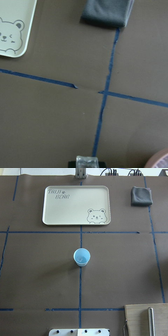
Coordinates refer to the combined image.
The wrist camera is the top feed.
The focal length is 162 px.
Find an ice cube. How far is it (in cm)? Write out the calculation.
Location: (87, 163)
Edges: (76, 162), (98, 162)
Size in the image = 98 − 76 = 22 px
Actual size ≈ 2.0 cm
Distance from the camera = focal length × actual size ÷ size in the image = 162 × 2.0 ÷ 22 = 14.7 cm
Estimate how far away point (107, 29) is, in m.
0.434
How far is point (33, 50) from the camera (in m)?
0.452
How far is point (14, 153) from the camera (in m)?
0.435
